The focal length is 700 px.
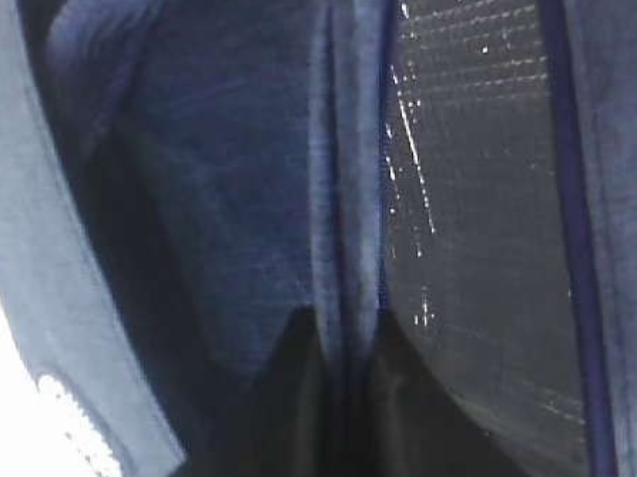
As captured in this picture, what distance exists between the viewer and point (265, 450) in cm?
7.9

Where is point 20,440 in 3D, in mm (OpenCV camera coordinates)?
(-104, 70, 256)

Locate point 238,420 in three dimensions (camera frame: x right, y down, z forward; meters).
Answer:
(-0.010, 0.022, 0.087)

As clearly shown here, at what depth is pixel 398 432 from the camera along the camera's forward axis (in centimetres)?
8.2

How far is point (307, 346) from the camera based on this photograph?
0.103 metres

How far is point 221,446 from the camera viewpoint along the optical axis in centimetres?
8.0

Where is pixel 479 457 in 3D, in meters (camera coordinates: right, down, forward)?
(0.018, 0.024, 0.079)

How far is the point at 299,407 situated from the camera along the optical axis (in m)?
0.087

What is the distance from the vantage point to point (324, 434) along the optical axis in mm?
89

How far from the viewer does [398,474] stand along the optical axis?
0.074 m

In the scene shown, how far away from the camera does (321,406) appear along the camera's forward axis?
0.091 m

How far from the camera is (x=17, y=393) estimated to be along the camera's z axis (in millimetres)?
253
